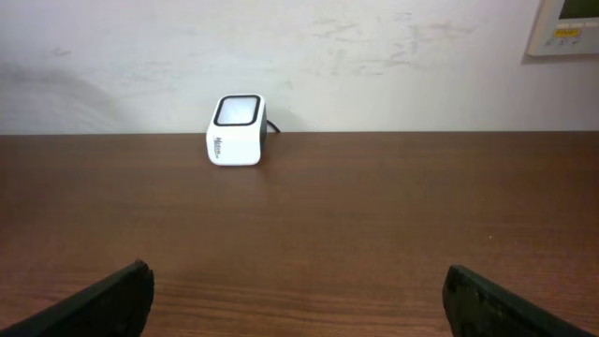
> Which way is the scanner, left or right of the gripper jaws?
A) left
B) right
A) left
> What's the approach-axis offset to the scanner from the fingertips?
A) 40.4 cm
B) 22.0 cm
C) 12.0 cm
A) 40.4 cm
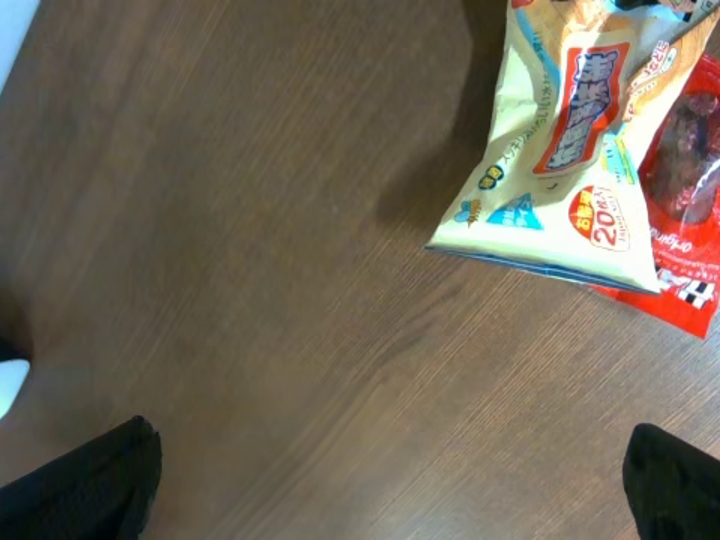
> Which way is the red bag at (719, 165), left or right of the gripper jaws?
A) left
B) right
B) right
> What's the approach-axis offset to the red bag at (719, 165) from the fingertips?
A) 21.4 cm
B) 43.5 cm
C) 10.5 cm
A) 21.4 cm
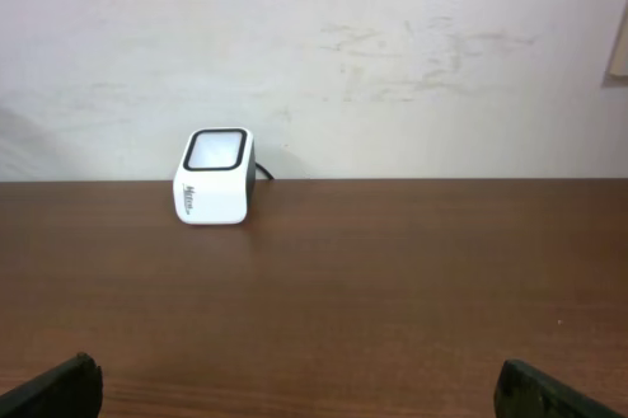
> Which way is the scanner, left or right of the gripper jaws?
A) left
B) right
A) left
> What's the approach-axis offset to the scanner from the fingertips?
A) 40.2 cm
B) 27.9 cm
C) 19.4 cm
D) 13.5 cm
A) 40.2 cm
